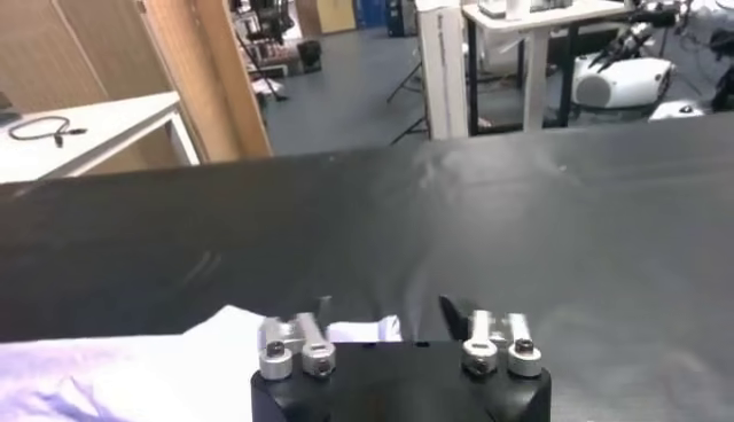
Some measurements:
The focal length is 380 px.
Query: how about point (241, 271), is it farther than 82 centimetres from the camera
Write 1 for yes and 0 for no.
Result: 0
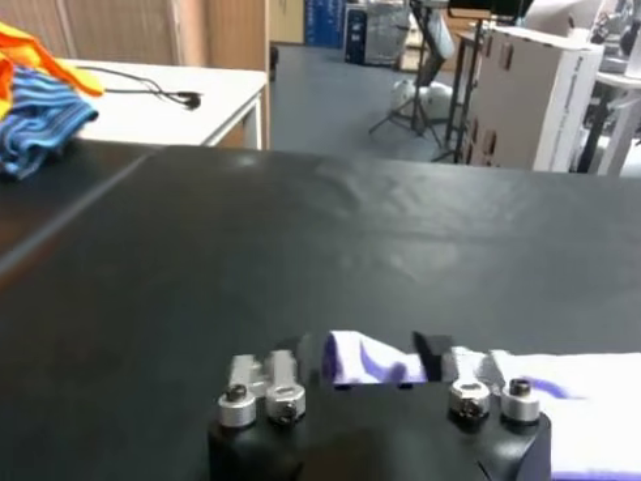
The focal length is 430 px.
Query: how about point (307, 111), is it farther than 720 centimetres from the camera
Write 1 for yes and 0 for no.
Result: 0
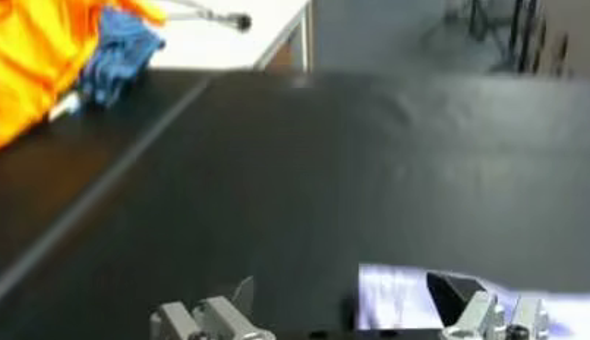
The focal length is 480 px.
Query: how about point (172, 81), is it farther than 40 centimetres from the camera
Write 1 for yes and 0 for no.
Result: 1
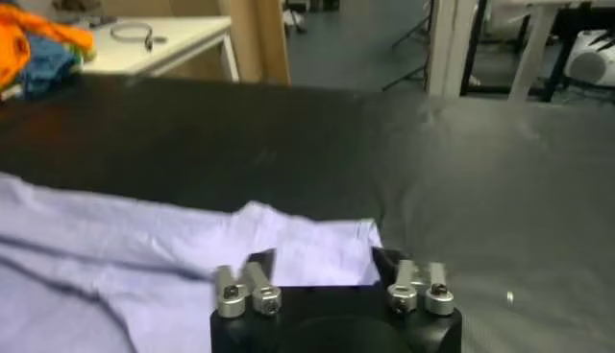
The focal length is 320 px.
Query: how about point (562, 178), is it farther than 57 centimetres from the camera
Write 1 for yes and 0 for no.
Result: 0
